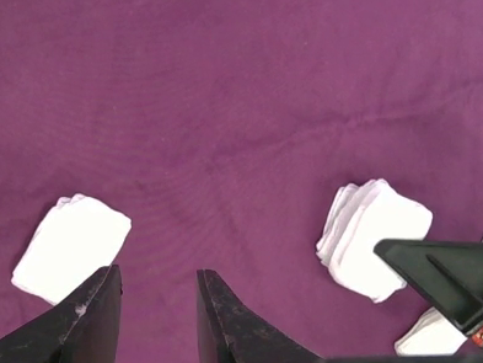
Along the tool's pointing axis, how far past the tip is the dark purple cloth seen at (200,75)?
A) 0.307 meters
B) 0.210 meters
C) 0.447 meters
B)

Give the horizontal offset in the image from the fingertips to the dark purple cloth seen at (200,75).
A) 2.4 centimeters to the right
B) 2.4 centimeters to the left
A)

